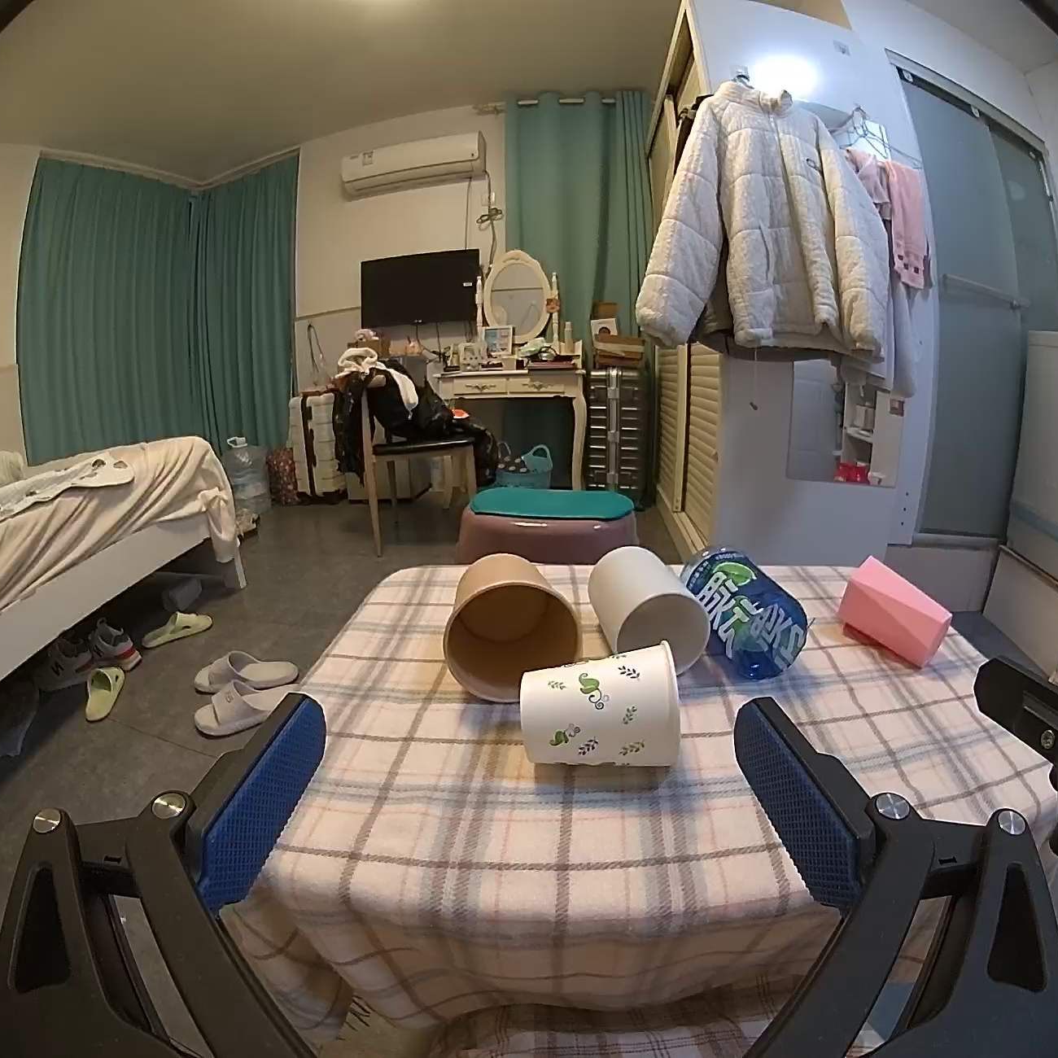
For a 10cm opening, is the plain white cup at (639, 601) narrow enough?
yes
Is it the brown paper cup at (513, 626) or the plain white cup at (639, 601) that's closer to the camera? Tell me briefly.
the plain white cup
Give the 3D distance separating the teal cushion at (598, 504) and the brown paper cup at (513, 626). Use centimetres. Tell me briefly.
The distance is about 58.9cm.
